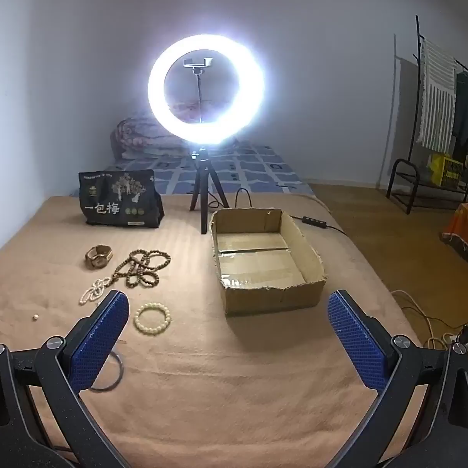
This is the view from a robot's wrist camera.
How far is the black printed bag at (x=114, y=198) away from the tan blanket at (x=264, y=390) in inches?
=> about 21.5 in
How far is the cardboard box at (x=268, y=266) away from the small black tripod at (x=206, y=171) in inches?
=> about 10.8 in
Give me the width of the cardboard box at (x=268, y=266), please. (in inches)
=> about 7.5 in
Of the cardboard box at (x=268, y=266) and the tan blanket at (x=264, y=390), which is a longer way from the camera?
=> the cardboard box
